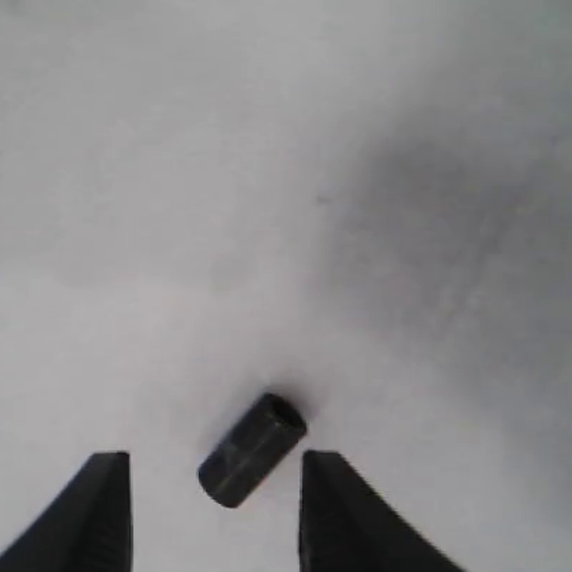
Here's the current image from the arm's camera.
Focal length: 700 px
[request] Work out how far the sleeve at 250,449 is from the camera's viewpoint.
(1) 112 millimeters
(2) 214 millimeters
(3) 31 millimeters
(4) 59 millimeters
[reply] 2
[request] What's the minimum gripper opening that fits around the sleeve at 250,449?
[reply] 18 millimeters
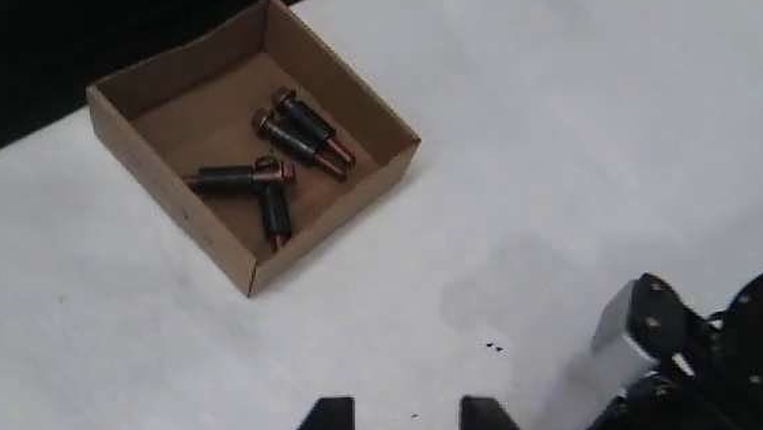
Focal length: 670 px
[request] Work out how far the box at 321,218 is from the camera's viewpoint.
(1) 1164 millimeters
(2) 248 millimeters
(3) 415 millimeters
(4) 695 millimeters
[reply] 3
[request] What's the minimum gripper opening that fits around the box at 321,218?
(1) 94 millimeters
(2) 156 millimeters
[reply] 2
